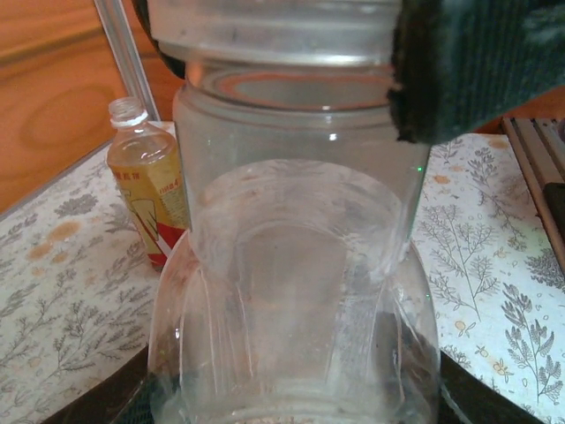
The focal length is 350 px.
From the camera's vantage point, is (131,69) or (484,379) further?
(131,69)

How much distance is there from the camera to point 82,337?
324 mm

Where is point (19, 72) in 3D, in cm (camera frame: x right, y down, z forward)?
(-42.2, -22.2, 54.7)

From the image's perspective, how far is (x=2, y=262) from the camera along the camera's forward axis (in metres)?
0.423

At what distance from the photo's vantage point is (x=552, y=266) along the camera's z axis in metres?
0.334

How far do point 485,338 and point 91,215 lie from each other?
1.618ft

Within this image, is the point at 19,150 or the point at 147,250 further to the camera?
the point at 19,150

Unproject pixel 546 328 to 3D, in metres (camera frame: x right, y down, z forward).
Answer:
(0.220, 0.098, 0.285)

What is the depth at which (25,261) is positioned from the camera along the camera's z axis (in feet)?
1.377

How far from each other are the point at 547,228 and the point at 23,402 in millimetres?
528

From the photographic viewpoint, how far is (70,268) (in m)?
0.403

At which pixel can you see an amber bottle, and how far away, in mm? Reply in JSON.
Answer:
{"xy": [146, 181], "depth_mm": 302}

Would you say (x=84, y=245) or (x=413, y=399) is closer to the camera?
(x=413, y=399)

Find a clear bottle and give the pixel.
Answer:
[300,265]

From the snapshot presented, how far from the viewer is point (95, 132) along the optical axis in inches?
27.49

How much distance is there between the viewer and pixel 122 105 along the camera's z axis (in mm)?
294

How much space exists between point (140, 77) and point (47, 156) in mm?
261

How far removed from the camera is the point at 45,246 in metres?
0.441

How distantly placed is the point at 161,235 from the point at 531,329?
339 millimetres
